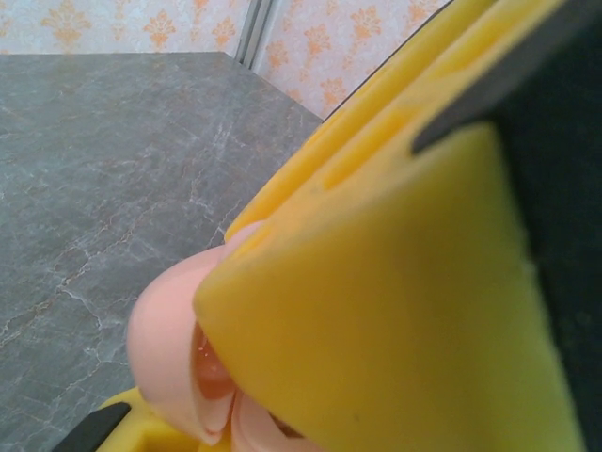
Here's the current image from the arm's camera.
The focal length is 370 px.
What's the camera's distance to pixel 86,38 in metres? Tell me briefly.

Along the camera's viewing axis, pixel 86,38 is 0.492 metres out.

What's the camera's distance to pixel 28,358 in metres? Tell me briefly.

Along the camera's viewing axis, pixel 28,358 is 0.215 metres out.

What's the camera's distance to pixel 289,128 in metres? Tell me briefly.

Along the camera's viewing axis, pixel 289,128 is 0.576 metres out.

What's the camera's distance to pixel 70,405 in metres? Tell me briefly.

Along the camera's viewing axis, pixel 70,405 is 0.206 metres out.

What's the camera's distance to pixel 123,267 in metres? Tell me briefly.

Along the camera's viewing axis, pixel 123,267 is 0.283 metres out.

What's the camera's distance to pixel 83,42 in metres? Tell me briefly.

Along the camera's viewing axis, pixel 83,42 is 0.493 metres out.

